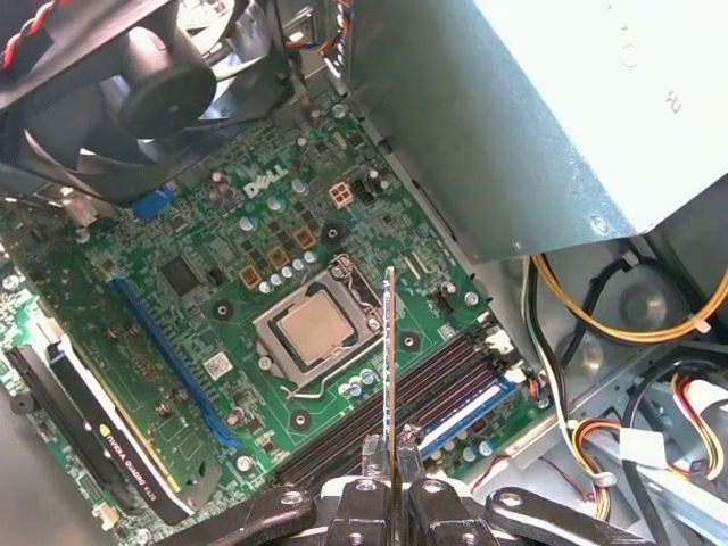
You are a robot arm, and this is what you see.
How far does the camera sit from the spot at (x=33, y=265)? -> Around 184 millimetres
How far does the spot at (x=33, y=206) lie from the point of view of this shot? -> Around 211 millimetres
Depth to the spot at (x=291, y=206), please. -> Around 257 millimetres
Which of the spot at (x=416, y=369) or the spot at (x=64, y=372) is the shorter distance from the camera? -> The spot at (x=64, y=372)
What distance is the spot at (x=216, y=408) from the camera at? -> Around 250 millimetres
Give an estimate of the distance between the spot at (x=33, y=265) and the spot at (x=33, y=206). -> Around 43 millimetres
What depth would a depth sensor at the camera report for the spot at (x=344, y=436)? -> Around 248 millimetres
